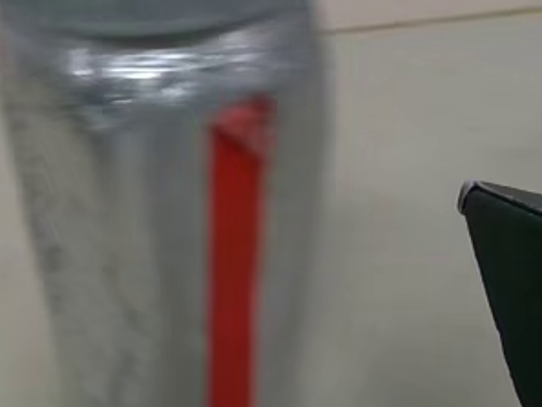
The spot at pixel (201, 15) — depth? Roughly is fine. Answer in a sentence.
The depth of the spot at pixel (201, 15) is 9 cm.
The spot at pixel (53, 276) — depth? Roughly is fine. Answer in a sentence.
The depth of the spot at pixel (53, 276) is 12 cm.
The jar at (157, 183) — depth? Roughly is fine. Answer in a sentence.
The depth of the jar at (157, 183) is 10 cm.
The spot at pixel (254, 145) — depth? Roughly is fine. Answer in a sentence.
The depth of the spot at pixel (254, 145) is 11 cm.
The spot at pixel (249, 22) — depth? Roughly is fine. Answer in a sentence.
The depth of the spot at pixel (249, 22) is 10 cm.
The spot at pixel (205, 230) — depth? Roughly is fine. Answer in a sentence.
The depth of the spot at pixel (205, 230) is 11 cm.
